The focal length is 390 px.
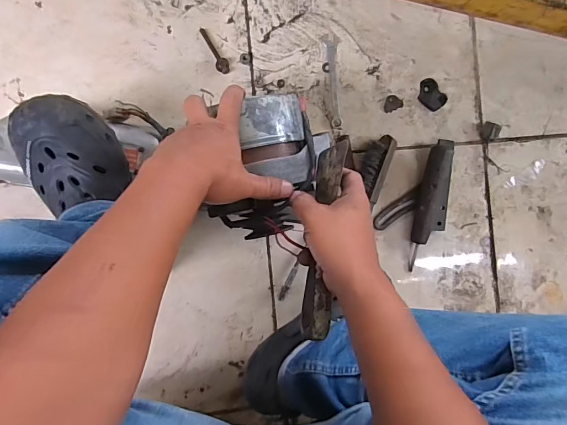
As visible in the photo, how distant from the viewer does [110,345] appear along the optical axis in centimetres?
21.0

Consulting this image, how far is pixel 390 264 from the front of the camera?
2.188 feet

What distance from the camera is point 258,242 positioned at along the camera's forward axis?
643mm

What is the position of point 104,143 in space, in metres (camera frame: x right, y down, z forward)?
(-0.219, -0.085, 0.477)

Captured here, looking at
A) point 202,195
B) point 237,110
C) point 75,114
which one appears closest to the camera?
point 202,195

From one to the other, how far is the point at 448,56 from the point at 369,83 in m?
0.155

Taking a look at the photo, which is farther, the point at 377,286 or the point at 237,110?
the point at 237,110

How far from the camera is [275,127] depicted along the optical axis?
0.420 m

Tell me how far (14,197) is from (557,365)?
71.1 cm

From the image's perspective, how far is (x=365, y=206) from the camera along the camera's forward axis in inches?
14.29

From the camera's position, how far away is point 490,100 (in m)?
0.684

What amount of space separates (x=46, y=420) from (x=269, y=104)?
0.334 m

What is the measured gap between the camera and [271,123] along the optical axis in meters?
0.419

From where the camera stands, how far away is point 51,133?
0.442m

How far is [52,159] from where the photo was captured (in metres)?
0.457

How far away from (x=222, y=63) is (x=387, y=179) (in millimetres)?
337

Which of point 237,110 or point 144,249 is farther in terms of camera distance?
point 237,110

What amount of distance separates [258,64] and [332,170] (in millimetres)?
320

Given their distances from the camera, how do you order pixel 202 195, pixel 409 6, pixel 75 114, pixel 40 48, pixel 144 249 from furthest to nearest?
pixel 409 6
pixel 40 48
pixel 75 114
pixel 202 195
pixel 144 249

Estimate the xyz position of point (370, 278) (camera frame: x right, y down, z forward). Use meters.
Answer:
(0.071, 0.053, 0.315)

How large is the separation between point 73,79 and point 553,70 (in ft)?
2.713

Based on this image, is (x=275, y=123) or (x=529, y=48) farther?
(x=529, y=48)

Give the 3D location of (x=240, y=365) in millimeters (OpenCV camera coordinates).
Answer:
(-70, 251, 646)
